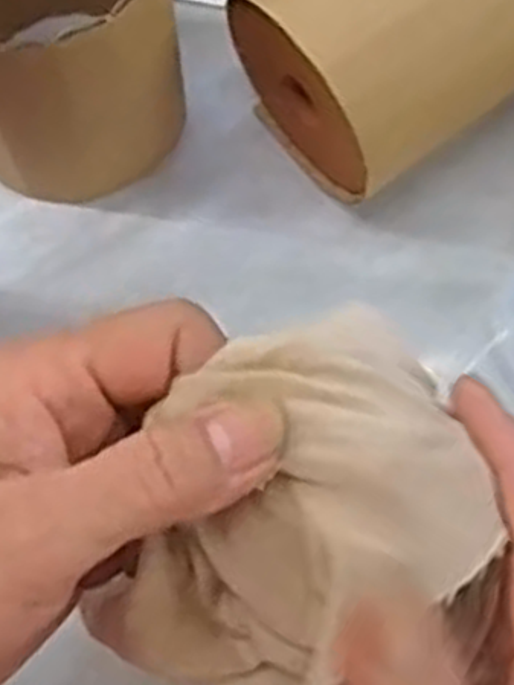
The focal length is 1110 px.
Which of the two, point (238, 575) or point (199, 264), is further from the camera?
point (199, 264)

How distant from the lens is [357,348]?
25.8 cm

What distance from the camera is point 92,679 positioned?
0.367 metres

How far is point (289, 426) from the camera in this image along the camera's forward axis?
246mm

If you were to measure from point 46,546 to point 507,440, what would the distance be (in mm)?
107

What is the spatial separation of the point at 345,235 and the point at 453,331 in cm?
5.5

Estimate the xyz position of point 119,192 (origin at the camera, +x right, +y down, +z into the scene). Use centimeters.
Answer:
(-5.2, -5.7, 42.0)

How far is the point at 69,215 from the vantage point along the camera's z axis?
41.9 centimetres

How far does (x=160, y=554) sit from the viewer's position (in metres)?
0.265

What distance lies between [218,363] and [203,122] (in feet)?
0.654

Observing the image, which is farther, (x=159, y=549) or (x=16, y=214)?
(x=16, y=214)

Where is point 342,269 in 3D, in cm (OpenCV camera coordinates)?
(3.2, -2.7, 41.2)

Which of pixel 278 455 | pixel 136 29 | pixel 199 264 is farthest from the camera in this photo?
pixel 199 264

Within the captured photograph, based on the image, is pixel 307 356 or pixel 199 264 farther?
pixel 199 264

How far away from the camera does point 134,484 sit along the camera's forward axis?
9.09 inches

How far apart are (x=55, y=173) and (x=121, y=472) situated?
0.185 m

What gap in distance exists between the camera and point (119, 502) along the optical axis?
23.0 cm

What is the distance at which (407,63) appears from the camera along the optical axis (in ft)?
1.128

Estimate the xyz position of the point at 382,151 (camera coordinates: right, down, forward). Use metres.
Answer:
(0.042, -0.064, 0.366)

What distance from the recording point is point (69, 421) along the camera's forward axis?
25.2 centimetres

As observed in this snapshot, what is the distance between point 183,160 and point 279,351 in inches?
7.45

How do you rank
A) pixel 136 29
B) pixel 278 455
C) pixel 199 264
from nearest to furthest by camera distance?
1. pixel 278 455
2. pixel 136 29
3. pixel 199 264

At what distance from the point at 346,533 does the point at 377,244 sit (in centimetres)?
19.2
